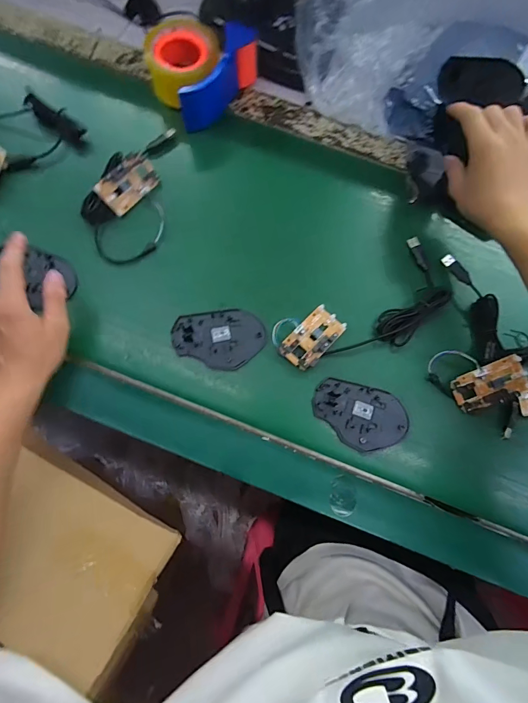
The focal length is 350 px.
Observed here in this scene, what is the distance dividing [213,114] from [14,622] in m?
0.62

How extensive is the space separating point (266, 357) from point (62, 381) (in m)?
0.23

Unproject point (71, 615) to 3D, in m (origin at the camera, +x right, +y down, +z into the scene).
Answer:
(-0.182, 0.252, 0.337)

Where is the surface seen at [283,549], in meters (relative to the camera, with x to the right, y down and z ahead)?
(0.032, 0.324, 0.580)

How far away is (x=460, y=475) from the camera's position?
1.352ft

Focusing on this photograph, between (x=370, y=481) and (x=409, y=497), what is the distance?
0.05 metres

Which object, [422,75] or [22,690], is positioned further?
[422,75]

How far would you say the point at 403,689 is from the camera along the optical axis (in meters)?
0.24

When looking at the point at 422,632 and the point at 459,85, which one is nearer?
the point at 422,632

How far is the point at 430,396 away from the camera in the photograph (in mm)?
427

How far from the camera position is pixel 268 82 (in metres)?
0.54

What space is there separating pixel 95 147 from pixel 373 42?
1.295 ft

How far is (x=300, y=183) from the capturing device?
500 millimetres

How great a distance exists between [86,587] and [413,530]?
34.9 centimetres

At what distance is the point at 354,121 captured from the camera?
20.10 inches

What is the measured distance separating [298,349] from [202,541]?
0.82 m

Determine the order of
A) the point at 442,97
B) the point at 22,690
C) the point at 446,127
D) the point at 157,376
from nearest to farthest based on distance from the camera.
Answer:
the point at 22,690 < the point at 157,376 < the point at 446,127 < the point at 442,97

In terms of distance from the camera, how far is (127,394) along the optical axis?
16.31 inches

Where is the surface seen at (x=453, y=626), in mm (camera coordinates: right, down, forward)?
(239, 346, 446)

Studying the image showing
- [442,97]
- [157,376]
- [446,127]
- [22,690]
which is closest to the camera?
[22,690]

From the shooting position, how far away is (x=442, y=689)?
0.23 meters

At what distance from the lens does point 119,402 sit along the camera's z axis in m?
0.41
